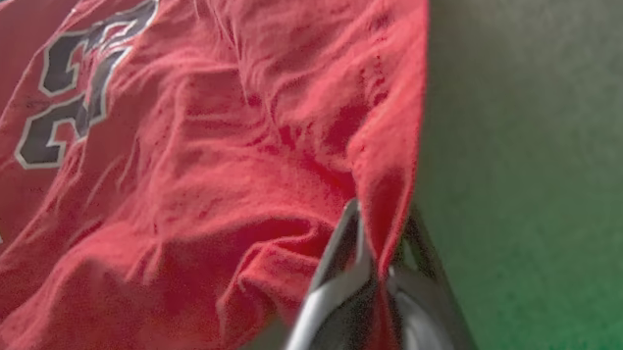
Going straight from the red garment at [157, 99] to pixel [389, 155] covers 11 centimeters.
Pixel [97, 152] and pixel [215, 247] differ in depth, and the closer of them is pixel [215, 247].
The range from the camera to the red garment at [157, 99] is 18 centimeters.
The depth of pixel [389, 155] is 10 centimeters.
